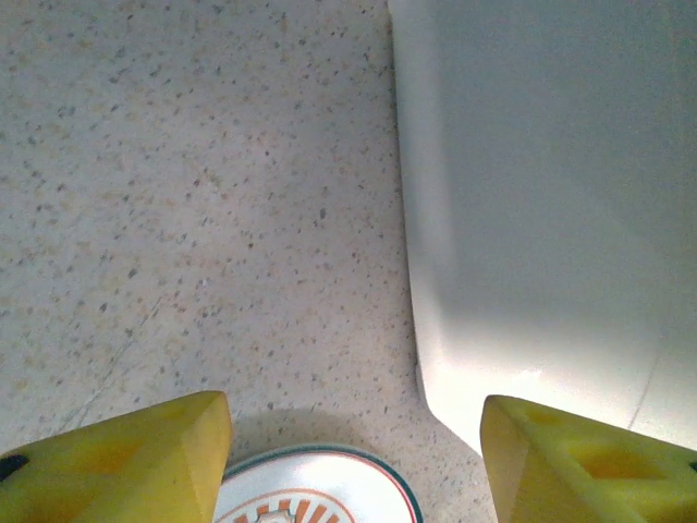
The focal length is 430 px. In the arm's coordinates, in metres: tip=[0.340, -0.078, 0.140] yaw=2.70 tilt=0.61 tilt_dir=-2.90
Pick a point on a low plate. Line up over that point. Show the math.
Low plate: pixel (315, 493)
Going straight down, the gripper lands at: (230, 306)
Error right in the picture ~ 0.042 m
Error up in the picture ~ -0.110 m
Picture right, in the arm's axes = (cos(yaw), sin(yaw)) = (cos(2.70), sin(2.70)) = (-0.904, 0.427)
Picture up, in the arm's axes = (-sin(yaw), cos(yaw)) = (-0.427, -0.904)
Move = error right * picture right + error up * picture up = 0.042 * (-0.904, 0.427) + (-0.110) * (-0.427, -0.904) = (0.009, 0.117) m
New position = tip + move = (0.340, -0.078) + (0.009, 0.117) = (0.349, 0.039) m
Length of the move = sqrt(0.009**2 + 0.117**2) = 0.117 m
Lined up already (within 0.02 m)? 0.117 >= 0.02, so no
